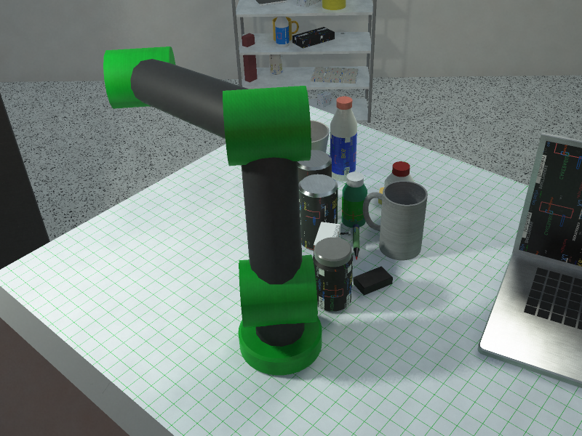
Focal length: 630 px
Camera-to-can at pixel (316, 206) range?
1. 511 mm
2. 1035 mm
2
Which is at less depth: the bottle at pixel (353, 200) or the jar at pixel (333, 273)?
1. the jar
2. the bottle
1
What's the camera depth reading for the mug at pixel (399, 219)?
1. 7165 mm
2. 1956 mm
3. 3743 mm
4. 1022 mm
4
What is the depth value of the spot at pixel (265, 397)?
1. 856 mm
2. 495 mm
1
